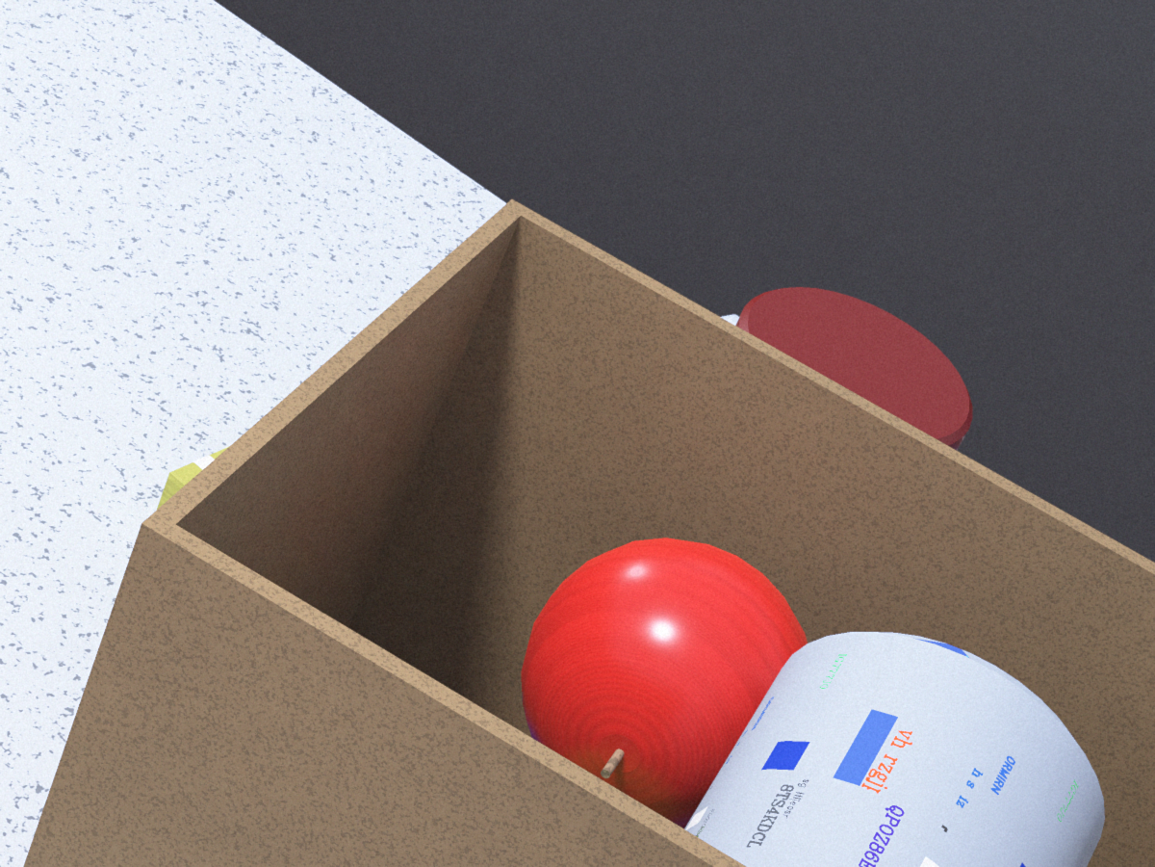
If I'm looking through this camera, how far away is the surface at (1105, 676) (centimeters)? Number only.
70.3
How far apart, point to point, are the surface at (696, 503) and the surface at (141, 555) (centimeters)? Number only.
21.6
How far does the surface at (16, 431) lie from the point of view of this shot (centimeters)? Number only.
83.2
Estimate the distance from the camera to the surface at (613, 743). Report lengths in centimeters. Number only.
65.0
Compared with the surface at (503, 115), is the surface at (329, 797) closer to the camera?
Yes
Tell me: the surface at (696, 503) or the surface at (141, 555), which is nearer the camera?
surface at (141, 555)
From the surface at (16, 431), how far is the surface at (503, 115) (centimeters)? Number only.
59.4
